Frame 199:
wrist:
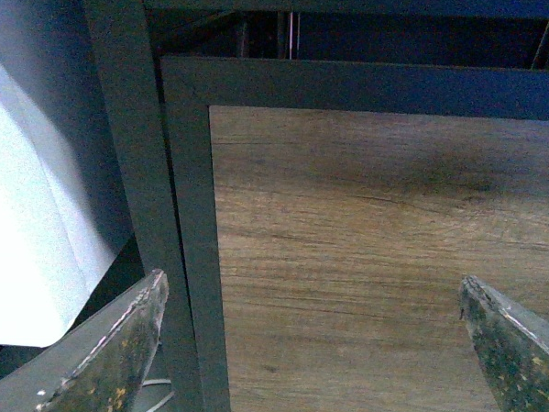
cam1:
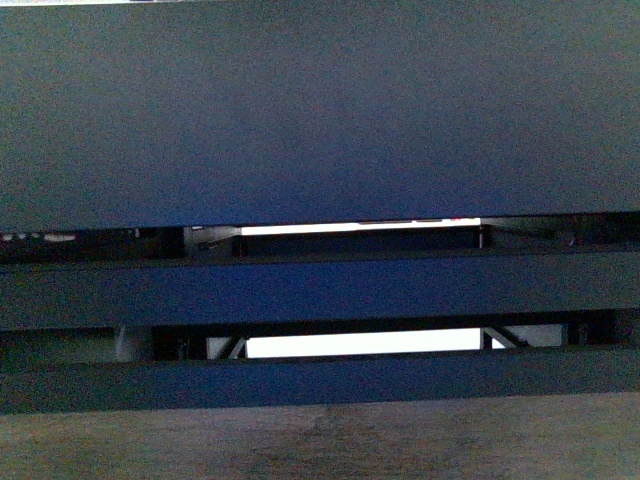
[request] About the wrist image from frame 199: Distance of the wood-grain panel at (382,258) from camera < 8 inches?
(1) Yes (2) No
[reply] (2) No
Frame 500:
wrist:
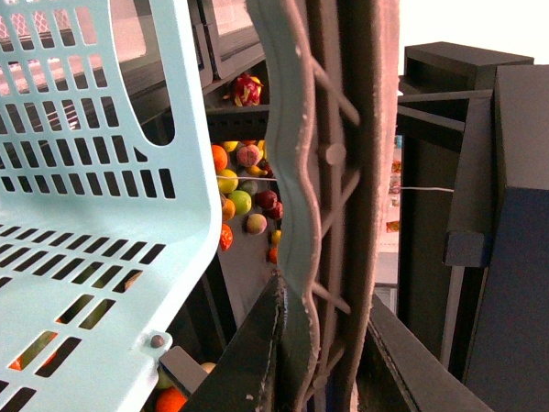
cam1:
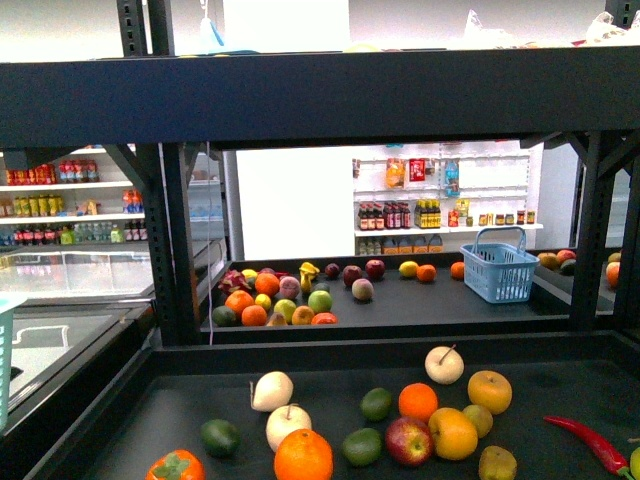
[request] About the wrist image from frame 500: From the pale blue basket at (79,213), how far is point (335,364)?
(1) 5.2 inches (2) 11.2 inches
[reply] (2) 11.2 inches
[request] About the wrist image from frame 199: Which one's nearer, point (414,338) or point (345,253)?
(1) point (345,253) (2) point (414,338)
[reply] (1) point (345,253)
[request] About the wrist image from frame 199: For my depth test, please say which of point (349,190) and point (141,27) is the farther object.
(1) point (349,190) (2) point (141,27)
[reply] (1) point (349,190)
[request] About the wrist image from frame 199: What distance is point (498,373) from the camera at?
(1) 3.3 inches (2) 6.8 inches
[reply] (1) 3.3 inches
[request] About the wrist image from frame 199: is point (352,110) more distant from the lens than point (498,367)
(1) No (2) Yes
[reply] (2) Yes
